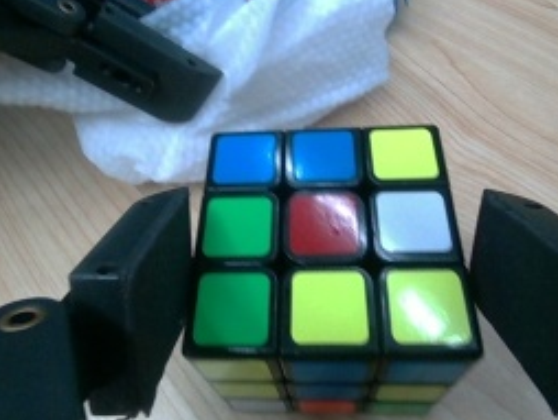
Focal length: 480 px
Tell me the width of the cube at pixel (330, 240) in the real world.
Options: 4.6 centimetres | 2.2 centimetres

4.6 centimetres

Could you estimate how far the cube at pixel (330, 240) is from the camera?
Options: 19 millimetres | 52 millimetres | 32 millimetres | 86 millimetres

86 millimetres

